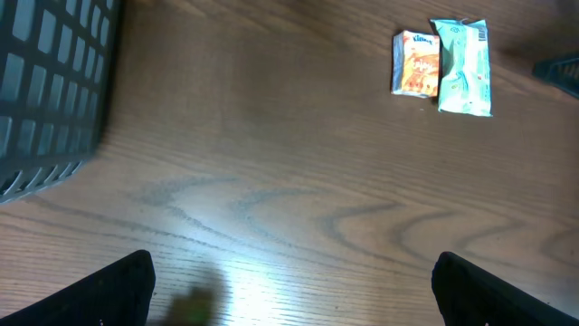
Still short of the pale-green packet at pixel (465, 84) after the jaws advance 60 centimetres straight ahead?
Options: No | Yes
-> No
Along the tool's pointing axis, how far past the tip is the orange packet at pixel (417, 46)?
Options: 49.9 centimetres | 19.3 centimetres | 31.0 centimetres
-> 31.0 centimetres
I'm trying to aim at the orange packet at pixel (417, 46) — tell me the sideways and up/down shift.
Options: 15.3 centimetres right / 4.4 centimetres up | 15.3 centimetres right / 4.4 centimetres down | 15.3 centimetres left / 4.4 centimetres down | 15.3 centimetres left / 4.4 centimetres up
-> 15.3 centimetres right / 4.4 centimetres up
